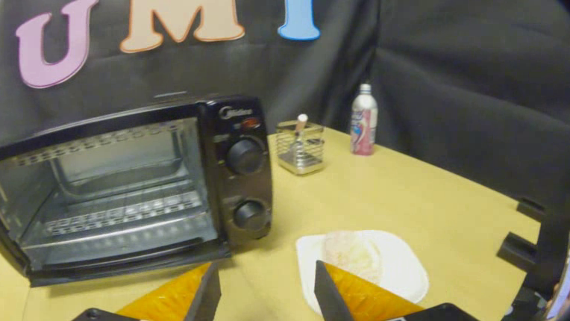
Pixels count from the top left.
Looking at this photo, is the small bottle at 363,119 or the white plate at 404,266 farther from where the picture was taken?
small bottle
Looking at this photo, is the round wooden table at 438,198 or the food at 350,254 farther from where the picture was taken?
round wooden table
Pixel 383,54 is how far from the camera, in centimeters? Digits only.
88.9
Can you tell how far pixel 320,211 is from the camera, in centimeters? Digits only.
37.8
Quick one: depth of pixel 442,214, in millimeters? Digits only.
336
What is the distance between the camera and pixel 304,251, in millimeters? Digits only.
268
